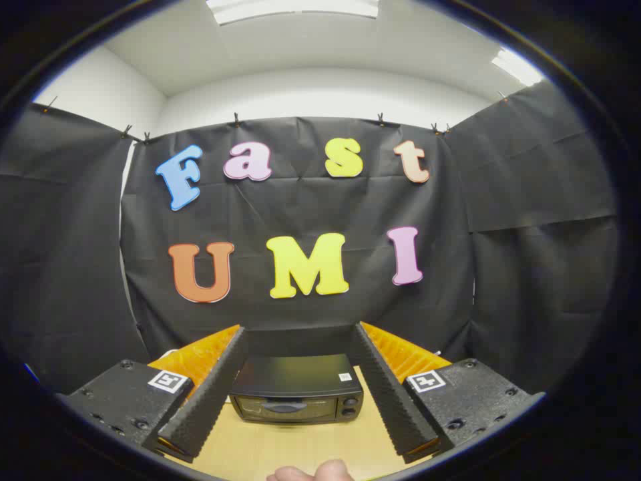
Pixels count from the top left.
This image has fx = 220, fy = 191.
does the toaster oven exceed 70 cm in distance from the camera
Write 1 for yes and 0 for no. 0
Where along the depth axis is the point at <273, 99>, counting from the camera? 107.3 cm
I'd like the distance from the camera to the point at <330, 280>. 92.9 cm
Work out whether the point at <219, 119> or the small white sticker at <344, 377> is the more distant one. the point at <219, 119>
